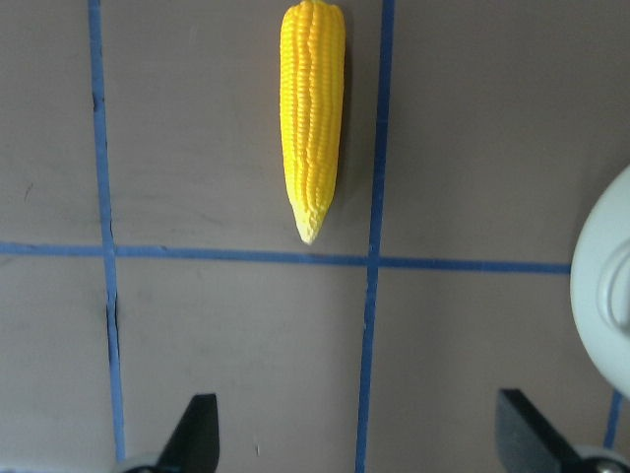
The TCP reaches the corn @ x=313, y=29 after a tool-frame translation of 15 millimeters left, 187 millimeters up and 181 millimeters forward.
